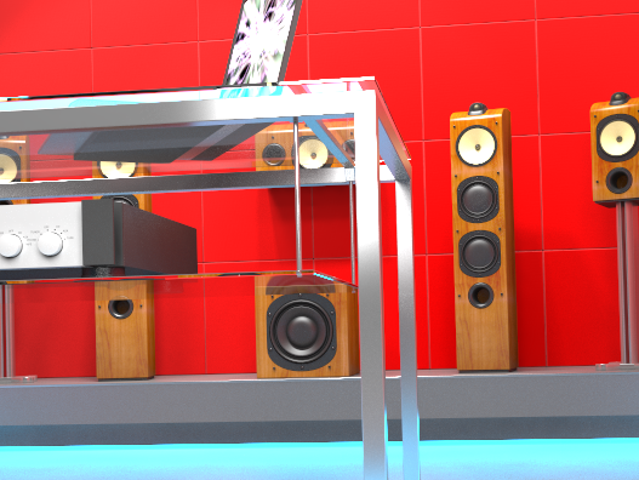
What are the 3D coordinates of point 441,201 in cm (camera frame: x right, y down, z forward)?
(53, -17, 469)

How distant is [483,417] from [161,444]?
1.27 metres

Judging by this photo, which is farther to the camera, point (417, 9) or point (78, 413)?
point (417, 9)

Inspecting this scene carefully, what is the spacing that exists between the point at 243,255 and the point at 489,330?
126cm

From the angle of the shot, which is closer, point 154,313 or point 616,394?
point 616,394

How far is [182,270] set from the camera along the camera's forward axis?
60.4 inches

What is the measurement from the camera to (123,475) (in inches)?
127

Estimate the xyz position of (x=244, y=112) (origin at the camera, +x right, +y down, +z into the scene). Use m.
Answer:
(-0.08, -0.14, 1.21)

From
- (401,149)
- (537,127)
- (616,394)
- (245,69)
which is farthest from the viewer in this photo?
(537,127)

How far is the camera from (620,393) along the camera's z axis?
12.3 ft

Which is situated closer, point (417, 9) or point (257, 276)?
point (257, 276)

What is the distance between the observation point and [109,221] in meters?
1.26

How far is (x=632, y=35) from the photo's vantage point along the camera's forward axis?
4.62 m

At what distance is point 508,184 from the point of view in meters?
4.22

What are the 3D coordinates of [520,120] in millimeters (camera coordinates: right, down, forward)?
(870, -514, 4665)

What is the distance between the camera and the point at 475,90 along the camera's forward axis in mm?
4708

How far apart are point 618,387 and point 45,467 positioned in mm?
1985

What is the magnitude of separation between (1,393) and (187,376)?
830mm

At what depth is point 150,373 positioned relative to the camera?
4366 millimetres

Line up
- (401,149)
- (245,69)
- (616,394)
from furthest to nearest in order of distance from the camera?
(616,394), (245,69), (401,149)

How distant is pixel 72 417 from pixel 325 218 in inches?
56.0

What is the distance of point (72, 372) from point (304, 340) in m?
1.34

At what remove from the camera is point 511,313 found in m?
4.14
